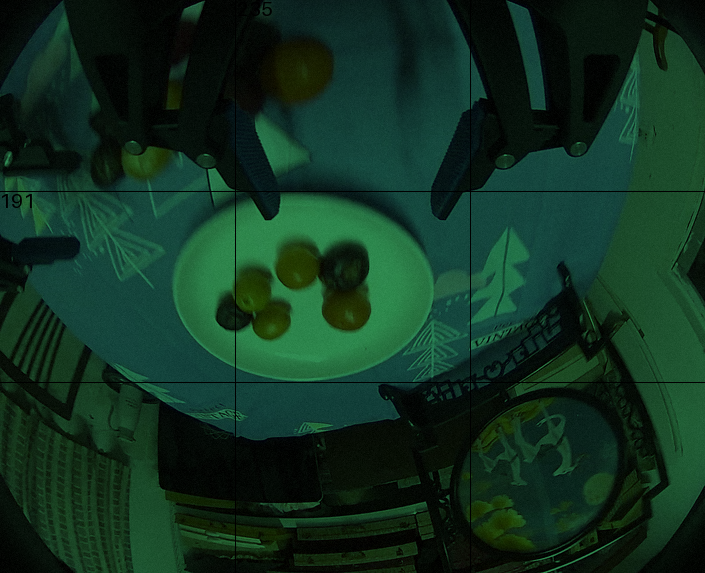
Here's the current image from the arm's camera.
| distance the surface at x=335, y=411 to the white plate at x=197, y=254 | 0.455 meters |
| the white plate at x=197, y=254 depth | 0.201 meters |
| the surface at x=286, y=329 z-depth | 0.264 meters |
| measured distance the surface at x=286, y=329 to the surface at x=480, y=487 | 0.404 meters |
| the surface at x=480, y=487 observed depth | 0.316 meters |
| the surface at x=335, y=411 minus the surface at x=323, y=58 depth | 0.422 meters |
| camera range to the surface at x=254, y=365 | 0.316 meters |
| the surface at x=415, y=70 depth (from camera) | 0.145 meters |
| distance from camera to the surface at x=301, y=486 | 0.894 meters |
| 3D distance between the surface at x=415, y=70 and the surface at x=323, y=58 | 0.074 meters |
